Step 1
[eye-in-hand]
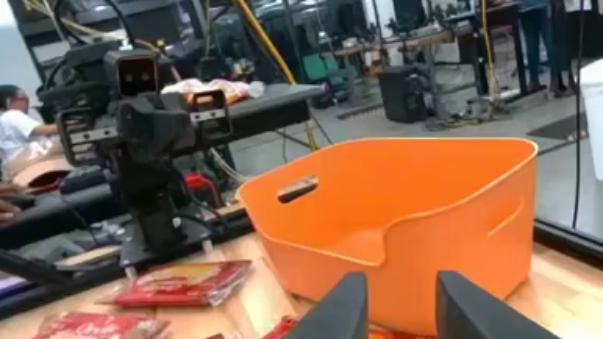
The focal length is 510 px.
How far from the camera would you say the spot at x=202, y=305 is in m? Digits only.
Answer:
0.569
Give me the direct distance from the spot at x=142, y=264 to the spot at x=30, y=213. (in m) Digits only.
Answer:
0.407
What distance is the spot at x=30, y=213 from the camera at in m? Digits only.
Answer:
0.996
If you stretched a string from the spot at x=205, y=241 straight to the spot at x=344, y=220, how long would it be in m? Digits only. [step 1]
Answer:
0.222
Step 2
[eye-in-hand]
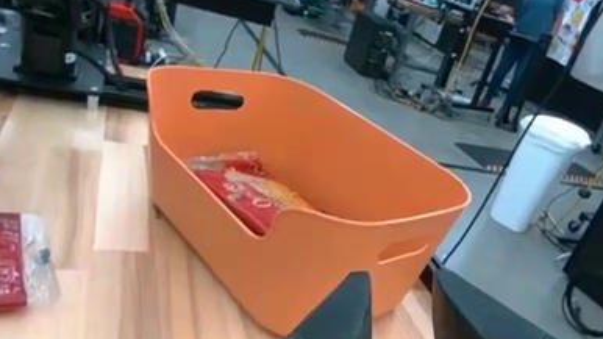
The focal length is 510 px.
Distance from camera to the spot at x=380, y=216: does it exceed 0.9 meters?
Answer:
no
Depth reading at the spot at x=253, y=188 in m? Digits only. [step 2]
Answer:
0.507
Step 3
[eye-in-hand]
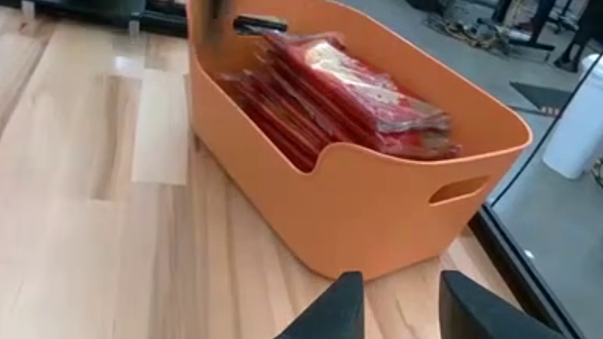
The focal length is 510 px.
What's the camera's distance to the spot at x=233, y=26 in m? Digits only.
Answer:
0.481
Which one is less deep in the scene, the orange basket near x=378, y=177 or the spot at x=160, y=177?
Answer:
orange basket near x=378, y=177
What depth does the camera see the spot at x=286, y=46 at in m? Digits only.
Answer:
0.445
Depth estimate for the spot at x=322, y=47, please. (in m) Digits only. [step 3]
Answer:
0.461
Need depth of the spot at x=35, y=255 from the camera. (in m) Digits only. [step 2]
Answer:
0.392
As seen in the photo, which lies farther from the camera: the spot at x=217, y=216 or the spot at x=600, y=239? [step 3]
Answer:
spot at x=600, y=239
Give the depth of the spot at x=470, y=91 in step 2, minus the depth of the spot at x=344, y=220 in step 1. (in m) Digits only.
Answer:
3.898
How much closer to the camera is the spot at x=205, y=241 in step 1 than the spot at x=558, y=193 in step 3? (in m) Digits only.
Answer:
1.640
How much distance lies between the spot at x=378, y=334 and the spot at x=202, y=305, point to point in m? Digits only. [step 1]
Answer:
0.231
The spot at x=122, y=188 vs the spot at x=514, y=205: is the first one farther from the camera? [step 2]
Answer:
no
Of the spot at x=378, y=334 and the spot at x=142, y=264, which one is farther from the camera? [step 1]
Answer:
spot at x=142, y=264
